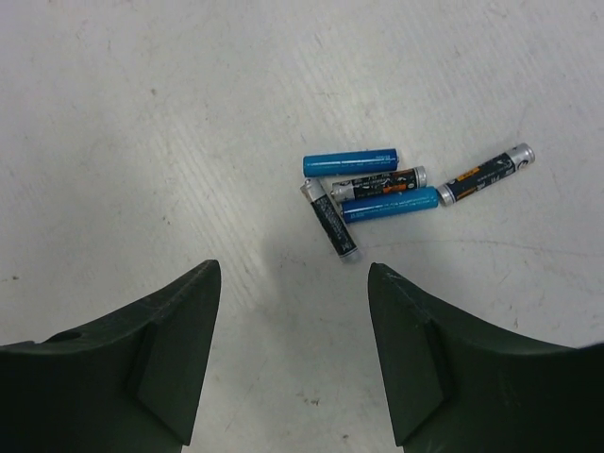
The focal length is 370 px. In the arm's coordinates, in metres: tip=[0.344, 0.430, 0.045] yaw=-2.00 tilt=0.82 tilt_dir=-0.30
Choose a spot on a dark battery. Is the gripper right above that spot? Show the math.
Dark battery: at (512, 160)
Going straight down, the gripper lands at: (303, 259)
Gap right in the image ≈ 0.092 m
Gap up in the image ≈ 0.047 m
Image right, in the arm's axes = (cos(yaw), sin(yaw)) = (cos(-2.00), sin(-2.00)) = (-0.416, -0.909)
Image up, in the arm's axes = (-sin(yaw), cos(yaw)) = (0.909, -0.416)
Move = gap right × image right + gap up × image up = 0.092 × (-0.416, -0.909) + 0.047 × (0.909, -0.416) = (0.004, -0.103) m
Goal = tip + move = (0.344, 0.430) + (0.004, -0.103) = (0.348, 0.327) m
Distance to move = √(0.004² + (-0.103)²) = 0.103 m
Lined up (within 0.02 m)? 0.103 ≥ 0.02, so no
